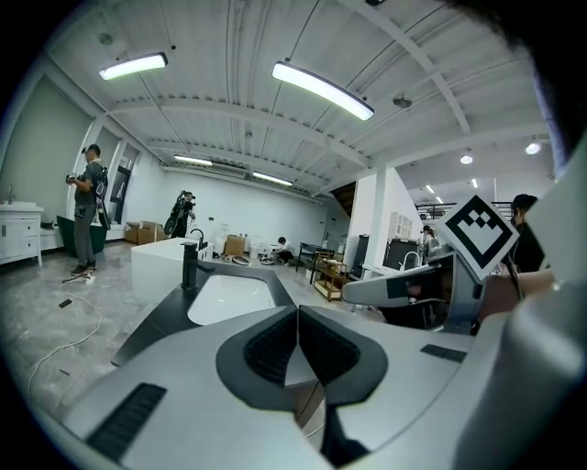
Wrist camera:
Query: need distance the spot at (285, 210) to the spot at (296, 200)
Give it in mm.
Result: 574 mm.
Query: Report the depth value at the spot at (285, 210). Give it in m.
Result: 4.949 m.
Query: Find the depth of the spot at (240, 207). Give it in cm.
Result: 454.9 cm.
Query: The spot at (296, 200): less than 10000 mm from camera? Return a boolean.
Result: True
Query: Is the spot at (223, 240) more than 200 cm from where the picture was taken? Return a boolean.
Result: True
